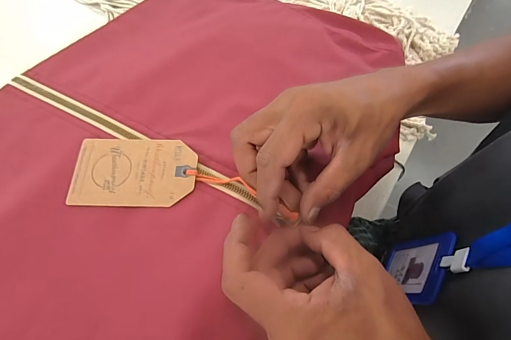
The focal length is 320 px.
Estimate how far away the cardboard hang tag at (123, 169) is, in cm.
27.0
